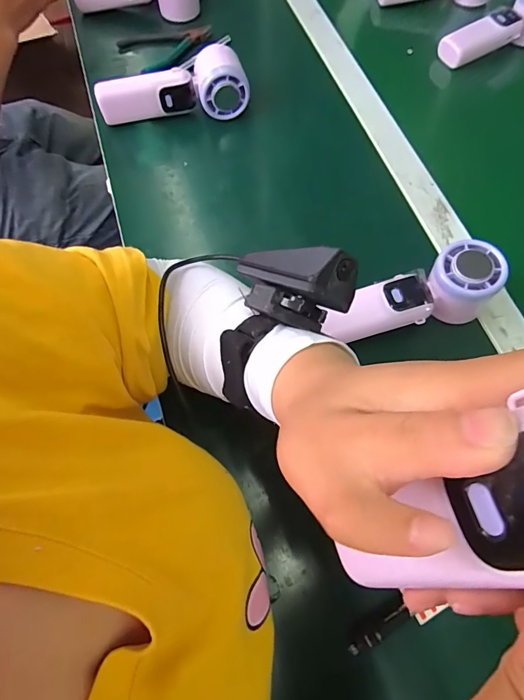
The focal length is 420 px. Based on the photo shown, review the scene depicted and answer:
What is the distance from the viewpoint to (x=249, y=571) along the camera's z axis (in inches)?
9.51

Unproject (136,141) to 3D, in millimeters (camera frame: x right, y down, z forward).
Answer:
(-147, -243, 493)

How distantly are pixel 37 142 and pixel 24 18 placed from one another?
229 millimetres

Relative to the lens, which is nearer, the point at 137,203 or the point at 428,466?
the point at 428,466

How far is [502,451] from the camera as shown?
9.7cm

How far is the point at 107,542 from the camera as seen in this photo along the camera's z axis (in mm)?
183

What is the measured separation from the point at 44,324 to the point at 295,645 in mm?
379

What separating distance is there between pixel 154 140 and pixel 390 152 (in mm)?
276

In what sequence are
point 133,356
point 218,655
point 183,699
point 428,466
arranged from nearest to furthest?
point 428,466 < point 183,699 < point 218,655 < point 133,356

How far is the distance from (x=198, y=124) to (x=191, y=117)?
11 millimetres

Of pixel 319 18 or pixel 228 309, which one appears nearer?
pixel 228 309

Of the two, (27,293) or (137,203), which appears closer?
(27,293)

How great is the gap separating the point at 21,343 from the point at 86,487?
0.236 ft

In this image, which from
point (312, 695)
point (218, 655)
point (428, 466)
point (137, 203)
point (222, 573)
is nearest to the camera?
point (428, 466)

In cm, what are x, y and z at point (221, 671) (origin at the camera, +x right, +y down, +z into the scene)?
(-2.0, 15.6, 19.8)

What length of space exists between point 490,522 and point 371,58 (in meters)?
0.813

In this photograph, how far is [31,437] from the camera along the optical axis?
177mm

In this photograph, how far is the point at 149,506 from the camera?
20.4cm

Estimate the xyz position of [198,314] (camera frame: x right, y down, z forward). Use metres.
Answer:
(-0.041, -0.022, 0.266)

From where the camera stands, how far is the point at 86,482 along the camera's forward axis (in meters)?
0.187

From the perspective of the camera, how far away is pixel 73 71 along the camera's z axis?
3.796 feet

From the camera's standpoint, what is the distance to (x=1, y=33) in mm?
511

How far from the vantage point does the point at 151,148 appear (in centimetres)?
49.1
